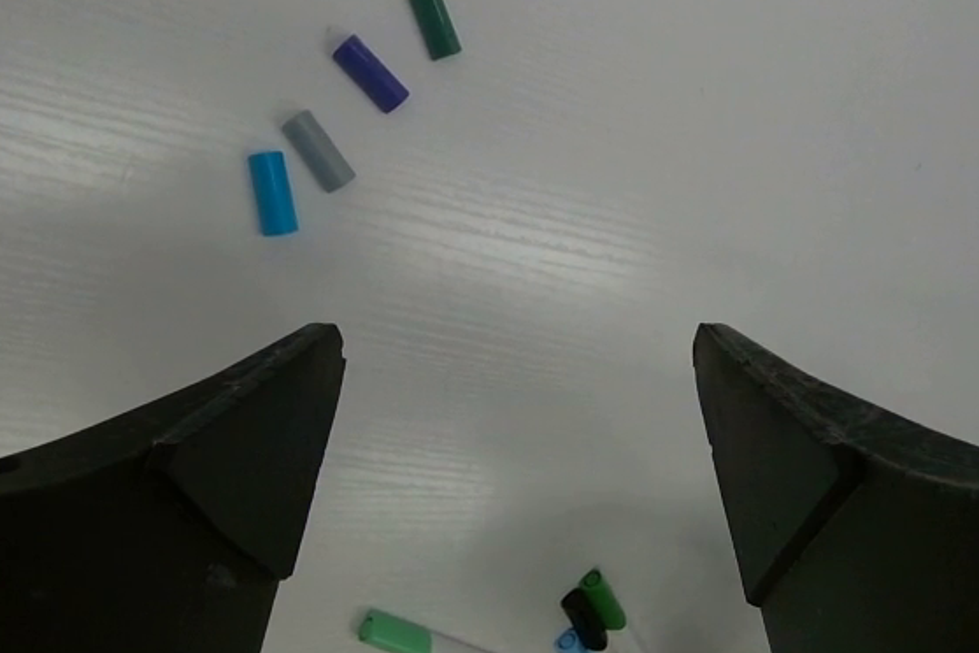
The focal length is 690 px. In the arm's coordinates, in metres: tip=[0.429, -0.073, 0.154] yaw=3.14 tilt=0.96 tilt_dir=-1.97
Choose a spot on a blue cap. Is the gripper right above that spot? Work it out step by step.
Blue cap: pixel (353, 57)
Spot straight below the gripper: (362, 293)
Gap right in the image ≈ -0.005 m
Gap up in the image ≈ 0.089 m
Image right, in the arm's axes = (cos(yaw), sin(yaw)) = (cos(3.14), sin(3.14)) = (-1.000, 0.002)
Image up, in the arm's axes = (-sin(yaw), cos(yaw)) = (-0.002, -1.000)
Move = gap right * image right + gap up * image up = -0.005 * (-1.000, 0.002) + 0.089 * (-0.002, -1.000) = (0.005, -0.089) m
New position = tip + move = (0.429, -0.073) + (0.005, -0.089) = (0.434, -0.162) m
Distance to move = sqrt(0.005^2 + (-0.089)^2) = 0.089 m
Lined up (within 0.02 m)? 0.089 >= 0.02, so no
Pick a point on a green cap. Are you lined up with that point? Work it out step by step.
Green cap: pixel (599, 594)
Spot straight below the gripper: (362, 293)
Gap right in the image ≈ 0.111 m
Gap up in the image ≈ -0.152 m
Image right, in the arm's axes = (cos(yaw), sin(yaw)) = (cos(3.14), sin(3.14)) = (-1.000, 0.002)
Image up, in the arm's axes = (-sin(yaw), cos(yaw)) = (-0.002, -1.000)
Move = gap right * image right + gap up * image up = 0.111 * (-1.000, 0.002) + (-0.152) * (-0.002, -1.000) = (-0.111, 0.152) m
New position = tip + move = (0.429, -0.073) + (-0.111, 0.152) = (0.318, 0.079) m
Distance to move = sqrt((-0.111)^2 + 0.152^2) = 0.188 m
Lined up (within 0.02 m)? 0.188 >= 0.02, so no
